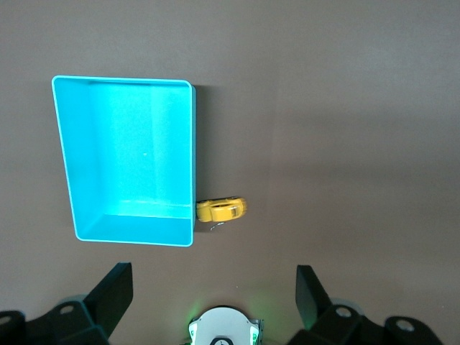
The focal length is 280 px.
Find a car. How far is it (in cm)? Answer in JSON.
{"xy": [227, 208], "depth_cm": 61.4}
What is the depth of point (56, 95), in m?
0.476
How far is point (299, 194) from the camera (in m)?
0.634
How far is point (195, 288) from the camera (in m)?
0.723
